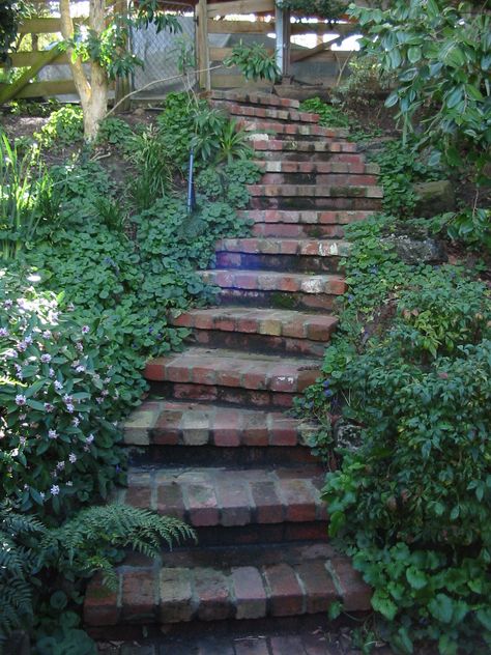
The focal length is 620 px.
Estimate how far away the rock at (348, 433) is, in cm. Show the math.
Edges: (348, 421), (348, 450)
Actual size ≈ 13.2 cm
Apparent size = 450 - 421 = 29 px
Depth = focal length · actual size / apparent size = 620 · 13.2 / 29 = 282.2 cm
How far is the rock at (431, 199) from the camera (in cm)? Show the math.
Edges: (415, 199), (454, 199)
Actual size ≈ 28.5 cm
Apparent size = 454 - 415 = 39 px
Depth = focal length · actual size / apparent size = 620 · 28.5 / 39 = 453.1 cm
